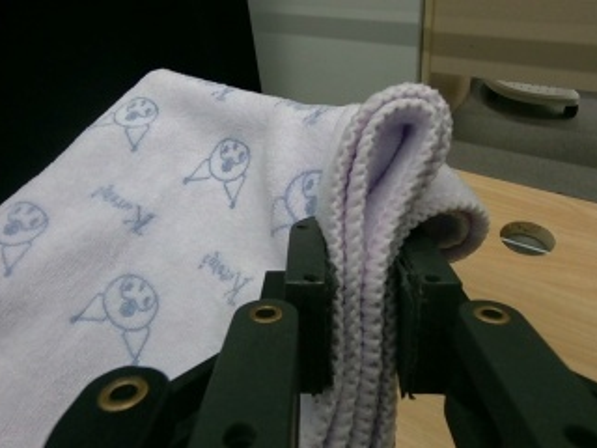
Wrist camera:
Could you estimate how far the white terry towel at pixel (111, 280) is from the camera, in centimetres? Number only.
12.6
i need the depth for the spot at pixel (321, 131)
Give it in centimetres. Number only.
12.9
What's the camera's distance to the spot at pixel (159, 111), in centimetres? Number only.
16.9
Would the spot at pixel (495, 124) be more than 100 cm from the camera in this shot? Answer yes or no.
yes
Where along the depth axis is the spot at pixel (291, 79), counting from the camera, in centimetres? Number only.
164.5
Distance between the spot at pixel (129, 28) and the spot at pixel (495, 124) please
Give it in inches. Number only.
55.5
